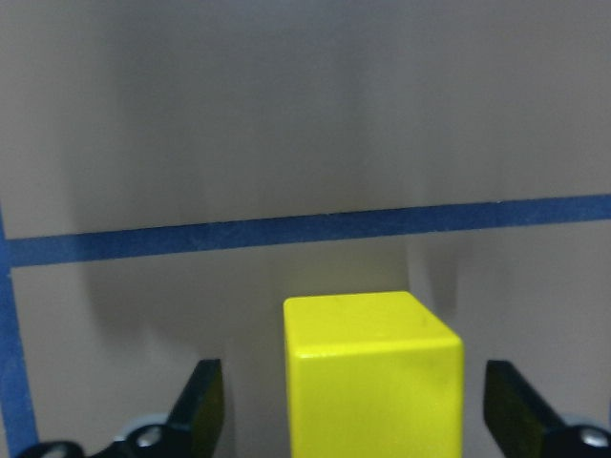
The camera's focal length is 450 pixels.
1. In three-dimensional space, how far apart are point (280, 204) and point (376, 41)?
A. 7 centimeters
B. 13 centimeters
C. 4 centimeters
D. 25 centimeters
A. 7 centimeters
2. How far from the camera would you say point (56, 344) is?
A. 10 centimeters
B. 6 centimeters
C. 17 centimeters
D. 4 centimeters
C. 17 centimeters
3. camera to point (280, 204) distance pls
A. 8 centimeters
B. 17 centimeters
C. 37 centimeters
B. 17 centimeters
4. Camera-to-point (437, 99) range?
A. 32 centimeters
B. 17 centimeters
B. 17 centimeters
